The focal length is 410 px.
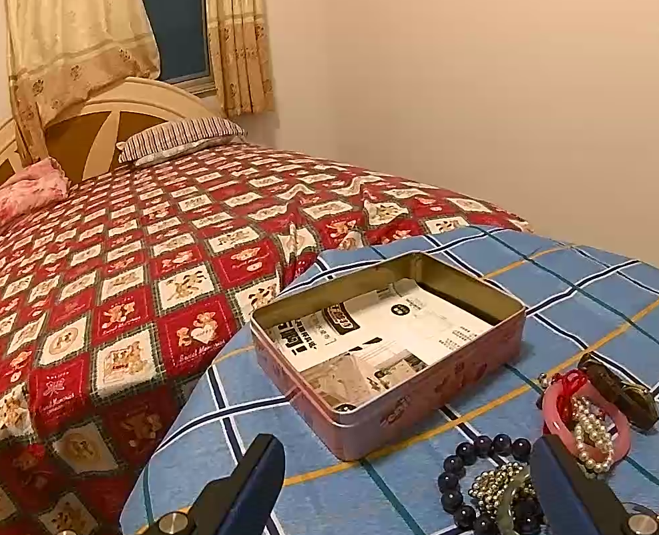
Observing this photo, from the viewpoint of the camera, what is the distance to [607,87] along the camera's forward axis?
1065 millimetres

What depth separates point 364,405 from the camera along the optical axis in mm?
243

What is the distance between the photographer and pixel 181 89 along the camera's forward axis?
2.078 m

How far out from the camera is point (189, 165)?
1.569m

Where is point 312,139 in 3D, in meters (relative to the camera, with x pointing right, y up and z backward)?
(-0.135, 0.840, -2.616)

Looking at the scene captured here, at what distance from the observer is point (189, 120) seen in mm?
1935

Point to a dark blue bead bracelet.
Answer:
(469, 460)

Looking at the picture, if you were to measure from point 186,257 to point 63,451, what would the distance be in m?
0.334

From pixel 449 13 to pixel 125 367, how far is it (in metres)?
1.828

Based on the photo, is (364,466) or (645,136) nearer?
(364,466)

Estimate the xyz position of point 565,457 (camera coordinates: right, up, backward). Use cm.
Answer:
(5.9, -4.8, -8.3)

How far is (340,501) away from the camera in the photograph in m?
0.228

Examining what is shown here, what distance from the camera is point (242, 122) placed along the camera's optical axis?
234.6 cm

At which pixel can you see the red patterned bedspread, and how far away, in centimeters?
(68, 340), 46.5 centimeters

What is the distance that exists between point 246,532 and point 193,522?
0.57 inches

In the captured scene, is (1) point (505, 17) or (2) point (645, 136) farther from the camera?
(1) point (505, 17)

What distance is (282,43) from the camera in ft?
7.442

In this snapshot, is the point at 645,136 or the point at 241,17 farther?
the point at 241,17

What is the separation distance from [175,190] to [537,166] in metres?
1.295
